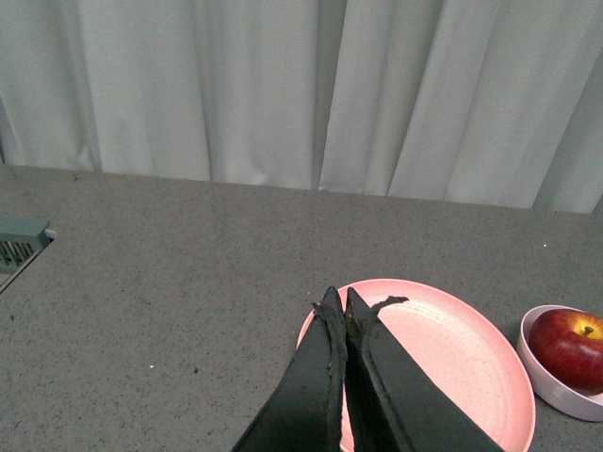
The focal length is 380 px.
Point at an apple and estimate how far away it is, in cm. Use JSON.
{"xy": [566, 336], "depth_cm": 35.5}
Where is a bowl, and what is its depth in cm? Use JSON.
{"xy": [568, 400], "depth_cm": 34.7}
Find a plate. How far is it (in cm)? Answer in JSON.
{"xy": [459, 348], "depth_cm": 40.9}
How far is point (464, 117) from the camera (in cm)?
58.6
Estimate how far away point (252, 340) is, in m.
0.41
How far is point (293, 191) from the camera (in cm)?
67.7
